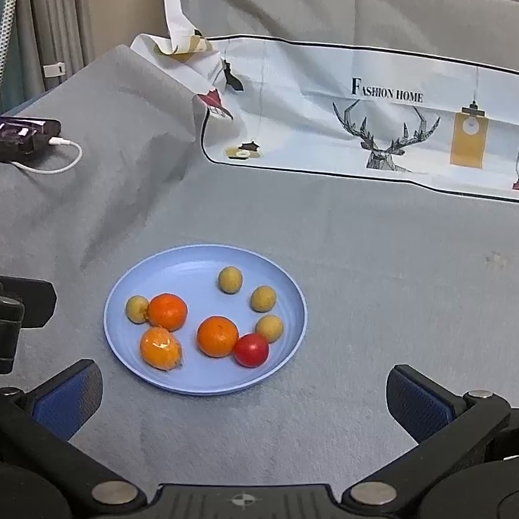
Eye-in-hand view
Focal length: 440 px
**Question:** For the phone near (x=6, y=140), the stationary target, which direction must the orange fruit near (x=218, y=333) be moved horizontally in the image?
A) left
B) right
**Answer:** A)

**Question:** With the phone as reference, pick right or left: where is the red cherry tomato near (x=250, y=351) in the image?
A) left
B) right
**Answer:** B)

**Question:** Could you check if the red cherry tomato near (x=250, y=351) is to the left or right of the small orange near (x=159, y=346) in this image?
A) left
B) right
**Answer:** B)

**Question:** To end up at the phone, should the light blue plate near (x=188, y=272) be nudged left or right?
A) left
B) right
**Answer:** A)

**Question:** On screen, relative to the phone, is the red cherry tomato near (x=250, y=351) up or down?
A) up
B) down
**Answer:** B)

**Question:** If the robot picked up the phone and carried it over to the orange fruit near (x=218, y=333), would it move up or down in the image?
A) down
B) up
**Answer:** A)

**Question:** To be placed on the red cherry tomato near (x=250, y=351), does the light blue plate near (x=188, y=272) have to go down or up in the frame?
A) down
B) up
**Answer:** A)

